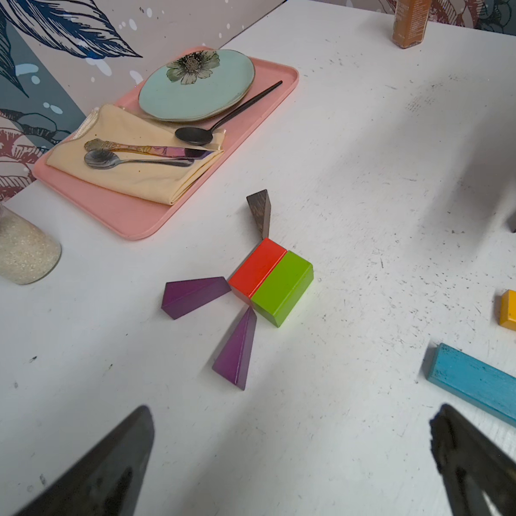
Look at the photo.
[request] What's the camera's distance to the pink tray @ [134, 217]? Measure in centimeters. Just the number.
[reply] 37.4
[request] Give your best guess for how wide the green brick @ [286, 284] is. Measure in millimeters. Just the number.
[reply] 36
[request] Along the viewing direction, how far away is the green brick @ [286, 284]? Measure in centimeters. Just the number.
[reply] 27.2
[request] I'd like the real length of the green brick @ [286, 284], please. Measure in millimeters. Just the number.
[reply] 63
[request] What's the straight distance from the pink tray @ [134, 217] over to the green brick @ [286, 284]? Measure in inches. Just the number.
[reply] 9.2
